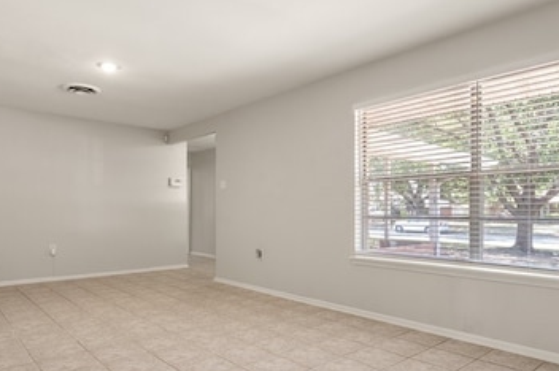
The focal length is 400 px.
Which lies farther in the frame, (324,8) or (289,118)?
(289,118)

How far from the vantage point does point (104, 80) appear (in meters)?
4.57

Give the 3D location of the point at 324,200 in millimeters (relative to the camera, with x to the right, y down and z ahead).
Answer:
(487, 184, 4378)

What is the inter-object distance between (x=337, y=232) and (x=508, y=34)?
225 cm

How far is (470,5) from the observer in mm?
2929

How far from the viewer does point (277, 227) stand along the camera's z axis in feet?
16.2

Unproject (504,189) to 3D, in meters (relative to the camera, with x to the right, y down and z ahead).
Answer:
(1.72, 0.05, 3.11)

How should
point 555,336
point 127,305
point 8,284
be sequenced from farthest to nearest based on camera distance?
point 8,284 > point 127,305 > point 555,336

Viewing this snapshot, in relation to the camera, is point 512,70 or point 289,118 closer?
point 512,70

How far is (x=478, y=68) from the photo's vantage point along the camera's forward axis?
3.24m

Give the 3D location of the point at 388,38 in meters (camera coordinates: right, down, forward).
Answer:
(0.90, -1.20, 3.49)

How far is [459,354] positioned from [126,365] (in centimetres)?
238

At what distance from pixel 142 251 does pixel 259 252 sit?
8.63 feet

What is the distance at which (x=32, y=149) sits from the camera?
5.84 meters

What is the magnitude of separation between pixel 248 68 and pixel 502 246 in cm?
285

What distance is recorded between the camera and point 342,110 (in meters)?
4.27

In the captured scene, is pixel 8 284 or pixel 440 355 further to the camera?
pixel 8 284

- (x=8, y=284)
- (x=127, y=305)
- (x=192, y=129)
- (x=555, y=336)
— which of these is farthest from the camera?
(x=192, y=129)

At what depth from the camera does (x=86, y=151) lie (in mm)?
6350

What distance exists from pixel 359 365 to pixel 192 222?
7.06 m

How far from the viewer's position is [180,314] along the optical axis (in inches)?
157

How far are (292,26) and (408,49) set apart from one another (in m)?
1.14

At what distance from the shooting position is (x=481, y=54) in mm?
3233
